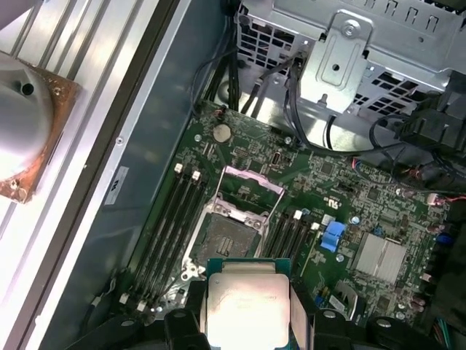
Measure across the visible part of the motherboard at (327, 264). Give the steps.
Physical span ~ 30.8 cm
Endpoints: (155, 200), (424, 301)
Span in the image = sqrt((424 - 155)**2 + (301 - 200)**2) = 287 px
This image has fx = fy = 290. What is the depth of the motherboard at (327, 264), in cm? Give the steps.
Distance = focal length * physical span / span in the image = 290 * 30.8 / 287 = 31.1 cm
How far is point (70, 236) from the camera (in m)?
0.169
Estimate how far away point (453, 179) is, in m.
0.309
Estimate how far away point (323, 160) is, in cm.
32.2
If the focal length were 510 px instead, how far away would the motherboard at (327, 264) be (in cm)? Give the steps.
Distance = focal length * physical span / span in the image = 510 * 30.8 / 287 = 54.7 cm
